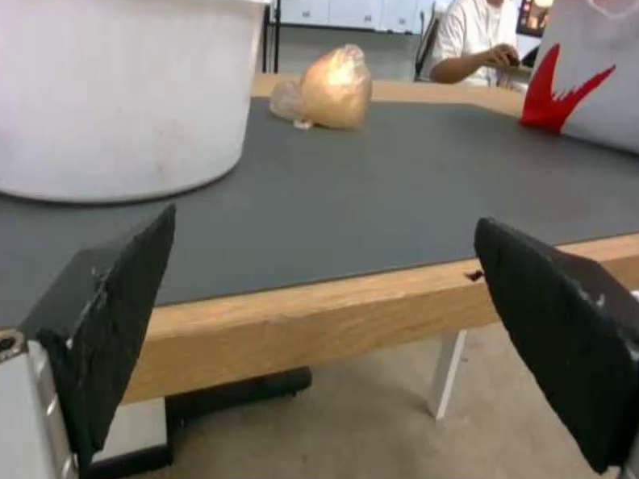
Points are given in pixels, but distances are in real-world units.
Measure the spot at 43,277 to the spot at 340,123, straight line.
13.0 inches
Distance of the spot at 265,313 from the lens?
7.6 inches
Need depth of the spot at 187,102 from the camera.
9.3 inches
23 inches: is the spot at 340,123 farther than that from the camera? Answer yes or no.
no
